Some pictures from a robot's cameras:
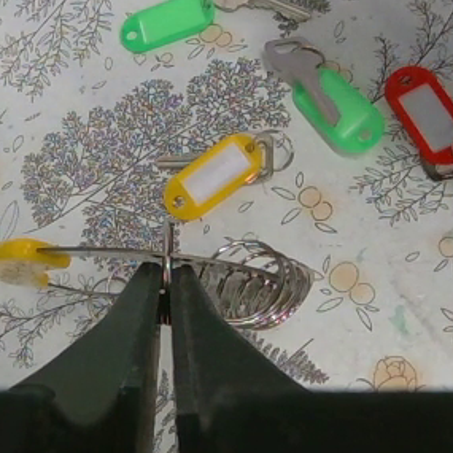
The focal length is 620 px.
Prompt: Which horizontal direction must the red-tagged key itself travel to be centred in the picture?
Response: left

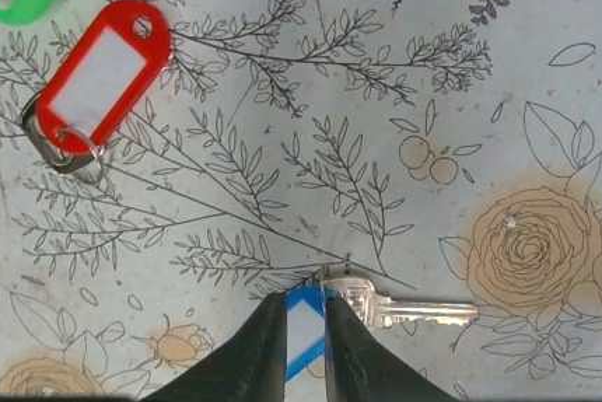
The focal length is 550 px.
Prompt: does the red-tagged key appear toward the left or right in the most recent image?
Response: left

